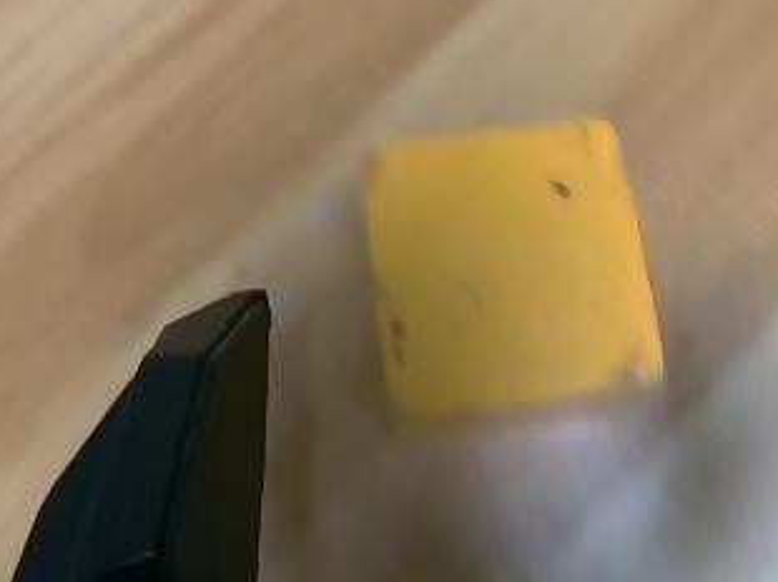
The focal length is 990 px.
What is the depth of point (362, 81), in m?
0.18
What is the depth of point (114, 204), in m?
0.17
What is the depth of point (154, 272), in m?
0.17
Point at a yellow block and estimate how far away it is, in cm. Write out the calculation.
Position in the image: (508, 249)
Edge pixels: (493, 131), (529, 403)
Size in pixels = √((529 - 493)² + (403 - 131)²) = 274 px
True size ≈ 3.9 cm
Distance = focal length × true size / size in pixels = 990 × 3.9 / 274 = 14.1 cm
